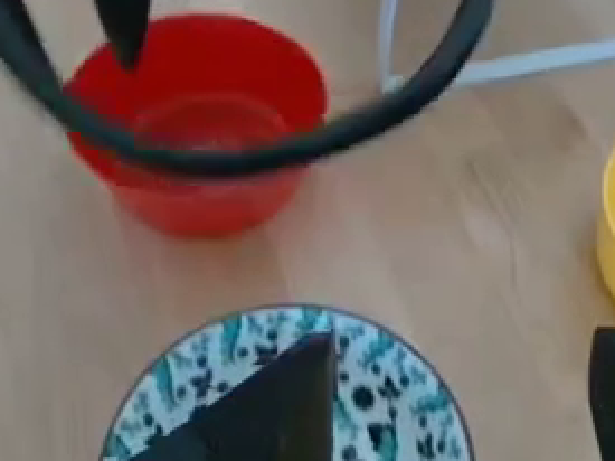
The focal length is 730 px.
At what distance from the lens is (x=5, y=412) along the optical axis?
30.2 cm

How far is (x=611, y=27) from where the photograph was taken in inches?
17.54

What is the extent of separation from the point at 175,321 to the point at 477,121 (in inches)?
7.68

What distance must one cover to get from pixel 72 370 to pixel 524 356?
0.632 ft

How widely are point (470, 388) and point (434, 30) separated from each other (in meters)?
0.23

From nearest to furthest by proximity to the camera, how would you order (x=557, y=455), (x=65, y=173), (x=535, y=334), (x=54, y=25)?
1. (x=557, y=455)
2. (x=535, y=334)
3. (x=65, y=173)
4. (x=54, y=25)

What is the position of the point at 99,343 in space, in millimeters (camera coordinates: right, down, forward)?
(-87, 48, 320)

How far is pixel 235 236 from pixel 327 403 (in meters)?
0.26

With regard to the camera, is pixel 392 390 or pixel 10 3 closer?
pixel 10 3

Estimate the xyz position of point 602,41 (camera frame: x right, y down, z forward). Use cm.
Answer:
(18.4, -11.8, 43.5)

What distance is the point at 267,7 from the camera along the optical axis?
1.484 feet

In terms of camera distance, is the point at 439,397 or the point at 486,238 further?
the point at 486,238

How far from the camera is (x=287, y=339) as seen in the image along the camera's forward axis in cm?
27.2

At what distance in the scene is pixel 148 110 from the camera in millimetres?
394

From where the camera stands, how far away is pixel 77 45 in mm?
429

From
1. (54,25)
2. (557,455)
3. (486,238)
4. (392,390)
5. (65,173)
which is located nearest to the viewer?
(392,390)

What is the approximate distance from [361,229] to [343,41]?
13.8 cm

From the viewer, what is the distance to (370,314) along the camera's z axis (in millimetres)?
327

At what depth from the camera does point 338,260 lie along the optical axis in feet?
1.13

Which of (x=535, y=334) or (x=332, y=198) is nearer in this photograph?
(x=535, y=334)

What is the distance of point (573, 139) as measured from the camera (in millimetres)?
389

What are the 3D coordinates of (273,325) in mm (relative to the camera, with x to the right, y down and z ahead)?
(-11, 35, 268)

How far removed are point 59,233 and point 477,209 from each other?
0.20 m
